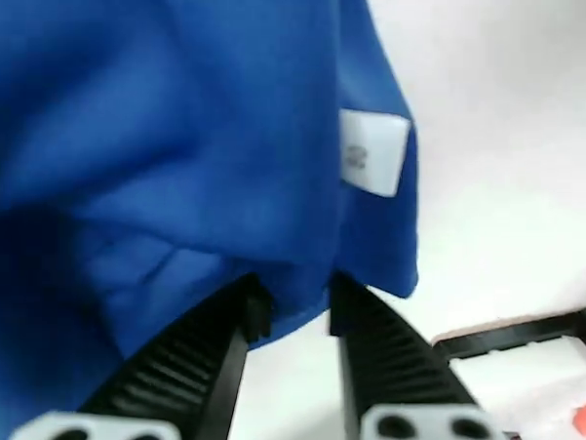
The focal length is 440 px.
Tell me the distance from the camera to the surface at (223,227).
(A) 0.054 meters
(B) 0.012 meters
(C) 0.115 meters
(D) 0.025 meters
C
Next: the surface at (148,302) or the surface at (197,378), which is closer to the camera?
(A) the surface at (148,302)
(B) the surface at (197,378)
B
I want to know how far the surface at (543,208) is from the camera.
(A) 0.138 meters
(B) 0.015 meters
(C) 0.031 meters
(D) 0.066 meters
A
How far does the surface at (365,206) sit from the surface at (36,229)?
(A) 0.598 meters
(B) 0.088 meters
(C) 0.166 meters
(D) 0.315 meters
B
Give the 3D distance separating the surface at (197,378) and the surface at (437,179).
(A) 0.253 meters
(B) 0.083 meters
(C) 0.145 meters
B
